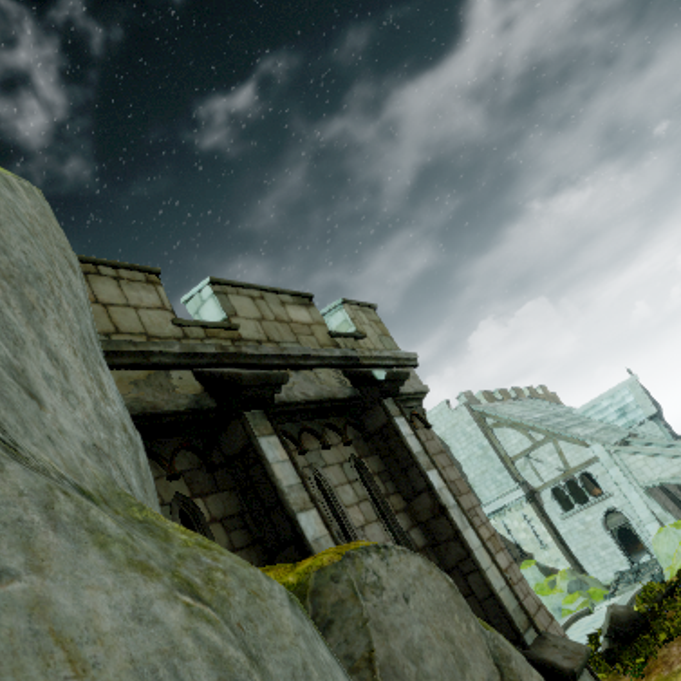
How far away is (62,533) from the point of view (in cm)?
142

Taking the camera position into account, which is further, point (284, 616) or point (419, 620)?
point (419, 620)

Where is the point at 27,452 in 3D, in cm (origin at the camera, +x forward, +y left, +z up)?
(166, 96, -35)

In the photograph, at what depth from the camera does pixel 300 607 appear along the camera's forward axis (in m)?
2.44

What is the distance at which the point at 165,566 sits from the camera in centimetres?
172

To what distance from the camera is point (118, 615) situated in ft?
4.47

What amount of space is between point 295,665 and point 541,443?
1487 inches

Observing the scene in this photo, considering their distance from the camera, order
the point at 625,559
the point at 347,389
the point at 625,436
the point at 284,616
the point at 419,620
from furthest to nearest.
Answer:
1. the point at 625,436
2. the point at 625,559
3. the point at 347,389
4. the point at 419,620
5. the point at 284,616

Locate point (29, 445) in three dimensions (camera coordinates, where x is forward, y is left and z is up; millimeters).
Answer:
(1695, 970, -331)

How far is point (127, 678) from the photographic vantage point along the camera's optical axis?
1231 mm

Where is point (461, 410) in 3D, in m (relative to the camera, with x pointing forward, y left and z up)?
(39.37, -7.95, -4.99)

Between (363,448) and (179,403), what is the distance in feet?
11.1

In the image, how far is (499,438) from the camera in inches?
1516

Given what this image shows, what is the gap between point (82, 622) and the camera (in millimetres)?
1241

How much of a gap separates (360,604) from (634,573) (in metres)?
33.5

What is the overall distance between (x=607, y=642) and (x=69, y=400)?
18314 mm

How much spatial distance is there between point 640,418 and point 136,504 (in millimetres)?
47266

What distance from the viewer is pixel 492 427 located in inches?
1526

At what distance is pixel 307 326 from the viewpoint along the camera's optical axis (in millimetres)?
9124

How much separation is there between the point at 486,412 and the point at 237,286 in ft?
108

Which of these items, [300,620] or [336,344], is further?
[336,344]

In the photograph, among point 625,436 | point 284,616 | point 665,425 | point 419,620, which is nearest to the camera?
point 284,616
